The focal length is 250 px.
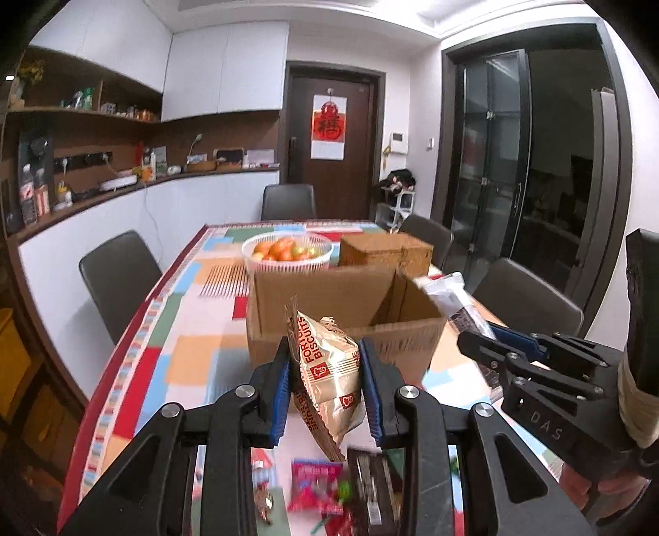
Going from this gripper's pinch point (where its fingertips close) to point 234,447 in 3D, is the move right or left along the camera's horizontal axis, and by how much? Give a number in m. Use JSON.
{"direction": "left", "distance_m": 0.023}

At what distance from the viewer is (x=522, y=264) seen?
4.113 ft

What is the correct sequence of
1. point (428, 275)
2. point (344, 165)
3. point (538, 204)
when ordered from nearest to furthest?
point (428, 275) → point (538, 204) → point (344, 165)

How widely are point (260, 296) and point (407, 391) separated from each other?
32.3cm

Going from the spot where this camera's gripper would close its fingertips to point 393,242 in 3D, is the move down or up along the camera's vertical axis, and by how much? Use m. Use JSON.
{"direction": "up", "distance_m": 0.147}

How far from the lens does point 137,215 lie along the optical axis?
115.8 cm

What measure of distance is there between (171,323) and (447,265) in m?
2.078

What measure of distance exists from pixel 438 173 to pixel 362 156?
89.7 cm

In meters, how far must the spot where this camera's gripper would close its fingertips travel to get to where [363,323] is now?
0.316

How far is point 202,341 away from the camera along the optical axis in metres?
0.429

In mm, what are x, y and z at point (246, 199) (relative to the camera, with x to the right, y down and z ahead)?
(-644, -646, 1886)

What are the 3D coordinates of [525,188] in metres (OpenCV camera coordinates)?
(1.175, -0.542, 1.078)

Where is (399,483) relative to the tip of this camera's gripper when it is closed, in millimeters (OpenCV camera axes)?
(83, 195, 79)

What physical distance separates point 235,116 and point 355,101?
119.2 centimetres

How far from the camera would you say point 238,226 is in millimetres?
1138

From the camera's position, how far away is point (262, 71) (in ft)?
4.657

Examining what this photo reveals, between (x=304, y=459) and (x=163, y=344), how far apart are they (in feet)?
1.104

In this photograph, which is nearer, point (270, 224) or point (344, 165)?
point (270, 224)

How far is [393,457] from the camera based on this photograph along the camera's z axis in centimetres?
24.3

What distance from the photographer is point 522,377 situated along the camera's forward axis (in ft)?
0.331

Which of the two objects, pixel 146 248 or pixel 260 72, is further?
pixel 260 72

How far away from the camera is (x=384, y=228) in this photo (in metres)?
2.369

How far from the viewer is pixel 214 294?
1.906 feet

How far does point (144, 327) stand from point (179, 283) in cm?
19.3

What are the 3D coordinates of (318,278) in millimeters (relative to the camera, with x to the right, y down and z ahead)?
(-11, -3, 378)

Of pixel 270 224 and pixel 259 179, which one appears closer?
pixel 270 224

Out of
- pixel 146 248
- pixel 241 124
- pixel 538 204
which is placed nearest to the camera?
pixel 146 248
